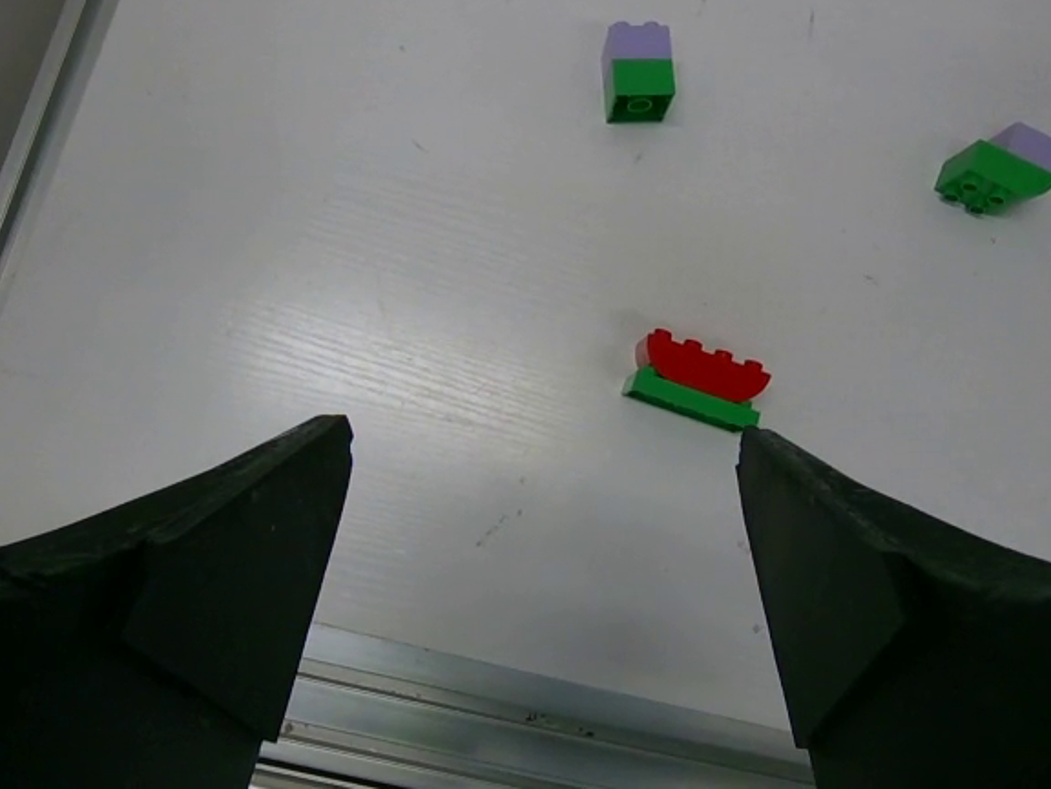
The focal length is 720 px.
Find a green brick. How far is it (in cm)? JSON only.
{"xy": [648, 386], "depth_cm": 34.0}
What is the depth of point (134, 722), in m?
0.077
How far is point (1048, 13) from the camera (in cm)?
42.3
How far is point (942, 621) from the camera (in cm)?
6.7
